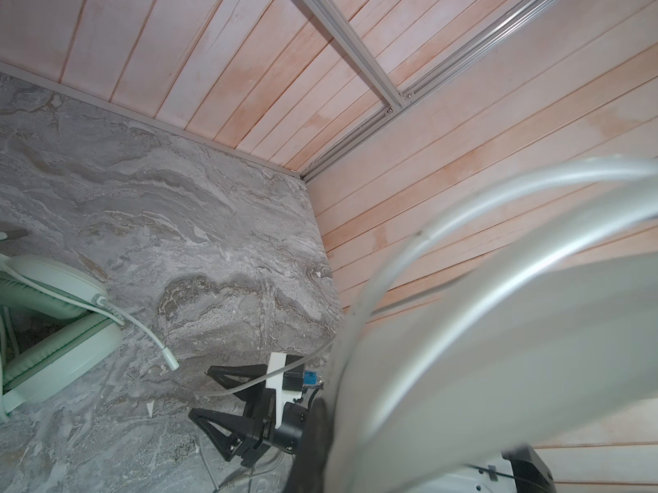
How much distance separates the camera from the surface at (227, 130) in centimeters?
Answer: 70.6cm
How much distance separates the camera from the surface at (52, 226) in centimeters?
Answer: 38.6cm
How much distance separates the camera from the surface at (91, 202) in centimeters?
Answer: 43.4cm
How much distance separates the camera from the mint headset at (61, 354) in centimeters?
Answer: 27.4cm
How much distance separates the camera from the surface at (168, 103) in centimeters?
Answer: 59.0cm
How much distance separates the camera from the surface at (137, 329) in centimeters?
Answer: 41.6cm
